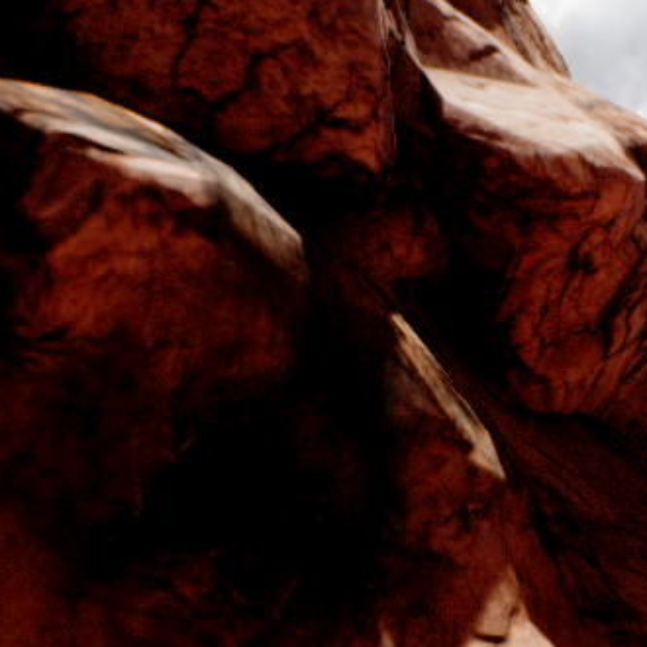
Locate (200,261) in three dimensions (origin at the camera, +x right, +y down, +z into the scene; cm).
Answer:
(-119, -57, 695)

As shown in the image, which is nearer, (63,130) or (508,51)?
(63,130)

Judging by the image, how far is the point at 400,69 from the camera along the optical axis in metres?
12.8

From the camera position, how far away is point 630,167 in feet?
42.3

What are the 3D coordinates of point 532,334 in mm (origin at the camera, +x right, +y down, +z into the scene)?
(4655, 252, 13477)

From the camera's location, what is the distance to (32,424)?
6757mm

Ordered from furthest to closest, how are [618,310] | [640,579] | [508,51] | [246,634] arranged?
[508,51] → [618,310] → [640,579] → [246,634]

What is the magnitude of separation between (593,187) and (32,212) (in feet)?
31.6

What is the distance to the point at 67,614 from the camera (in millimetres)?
5944

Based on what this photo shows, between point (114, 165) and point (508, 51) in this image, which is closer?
point (114, 165)

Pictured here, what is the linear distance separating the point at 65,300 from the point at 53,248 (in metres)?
0.55

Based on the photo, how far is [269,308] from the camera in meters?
7.38

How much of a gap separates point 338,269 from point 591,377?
31.3 feet

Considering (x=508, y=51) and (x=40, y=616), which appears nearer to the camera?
(x=40, y=616)

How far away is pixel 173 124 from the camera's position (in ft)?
33.1

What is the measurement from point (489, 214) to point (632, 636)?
815 centimetres

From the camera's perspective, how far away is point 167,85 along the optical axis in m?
10.1

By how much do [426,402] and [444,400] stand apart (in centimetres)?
58

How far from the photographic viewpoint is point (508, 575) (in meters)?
8.90

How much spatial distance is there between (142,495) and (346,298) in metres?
3.79

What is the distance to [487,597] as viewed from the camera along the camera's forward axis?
846 centimetres

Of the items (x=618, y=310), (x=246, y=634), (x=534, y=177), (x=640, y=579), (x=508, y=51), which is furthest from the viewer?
(x=508, y=51)

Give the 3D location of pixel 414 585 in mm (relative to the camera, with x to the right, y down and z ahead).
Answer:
(1228, 3522, 7909)
